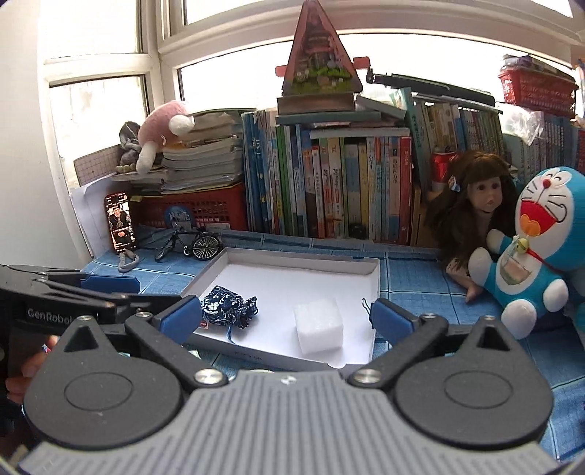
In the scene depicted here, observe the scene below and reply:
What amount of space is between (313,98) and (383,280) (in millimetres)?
385

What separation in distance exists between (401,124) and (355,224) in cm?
24.7

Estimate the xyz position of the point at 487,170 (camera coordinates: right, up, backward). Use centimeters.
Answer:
(32.2, 10.3, -35.0)

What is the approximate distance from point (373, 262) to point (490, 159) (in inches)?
10.78

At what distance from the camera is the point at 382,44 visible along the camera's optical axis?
545 mm

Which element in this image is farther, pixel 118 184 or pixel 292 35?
pixel 118 184

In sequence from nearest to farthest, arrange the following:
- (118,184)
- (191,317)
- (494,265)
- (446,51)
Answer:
(191,317)
(494,265)
(446,51)
(118,184)

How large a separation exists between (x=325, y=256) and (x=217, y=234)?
0.896 feet

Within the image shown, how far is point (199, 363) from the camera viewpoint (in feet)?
0.199

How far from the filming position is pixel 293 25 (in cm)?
56.4

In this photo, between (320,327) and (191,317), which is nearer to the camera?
(191,317)

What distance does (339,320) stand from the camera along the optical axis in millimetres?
311

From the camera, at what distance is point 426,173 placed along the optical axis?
49.7cm

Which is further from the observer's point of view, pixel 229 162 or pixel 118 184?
pixel 118 184

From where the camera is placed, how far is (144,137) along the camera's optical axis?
1.896 feet

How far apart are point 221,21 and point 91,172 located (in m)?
0.560

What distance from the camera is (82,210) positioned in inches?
22.03

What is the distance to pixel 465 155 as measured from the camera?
15.39 inches

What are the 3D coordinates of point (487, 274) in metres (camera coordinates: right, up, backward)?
(0.315, -0.064, -0.349)

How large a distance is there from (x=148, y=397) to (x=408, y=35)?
78.6 centimetres

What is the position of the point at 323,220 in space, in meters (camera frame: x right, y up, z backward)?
(0.074, 0.030, -0.614)

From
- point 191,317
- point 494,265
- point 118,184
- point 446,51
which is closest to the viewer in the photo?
point 191,317

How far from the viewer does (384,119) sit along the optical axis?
18.91 inches
